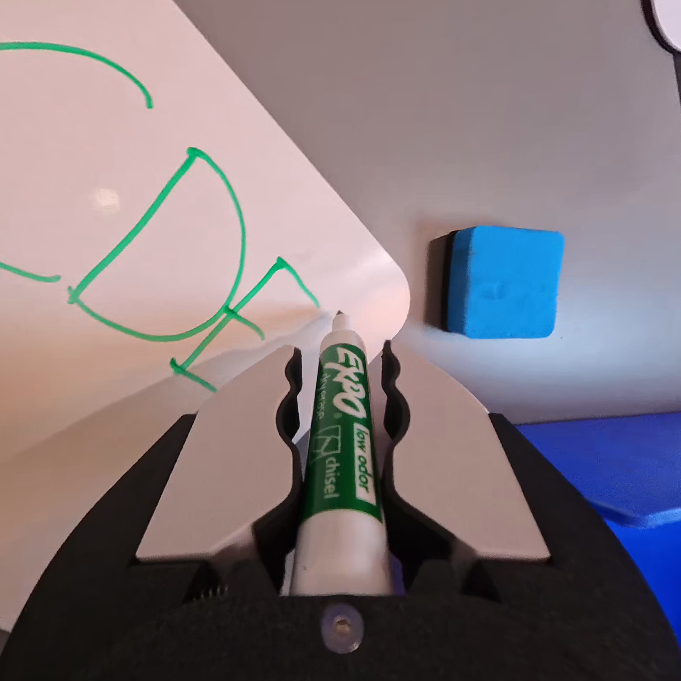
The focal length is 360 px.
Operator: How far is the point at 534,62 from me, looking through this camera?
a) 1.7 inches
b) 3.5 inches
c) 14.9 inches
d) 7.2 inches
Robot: d
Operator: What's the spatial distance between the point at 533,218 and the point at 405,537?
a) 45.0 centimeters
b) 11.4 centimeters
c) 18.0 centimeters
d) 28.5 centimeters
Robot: c
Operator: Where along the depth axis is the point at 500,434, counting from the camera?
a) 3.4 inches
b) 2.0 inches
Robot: a
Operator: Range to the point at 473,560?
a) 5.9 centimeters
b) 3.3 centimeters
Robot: a
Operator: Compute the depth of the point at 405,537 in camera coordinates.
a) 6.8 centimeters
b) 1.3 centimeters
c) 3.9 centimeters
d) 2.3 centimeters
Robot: a
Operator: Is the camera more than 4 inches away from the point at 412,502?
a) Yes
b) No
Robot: b
